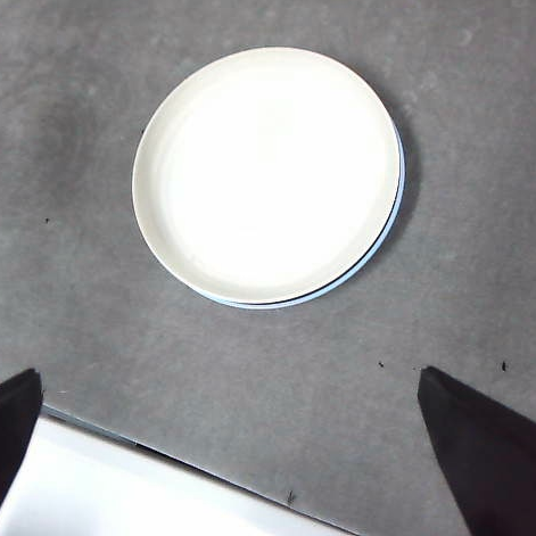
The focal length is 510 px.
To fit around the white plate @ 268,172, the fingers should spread 205mm.
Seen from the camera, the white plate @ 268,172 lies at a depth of 413mm.
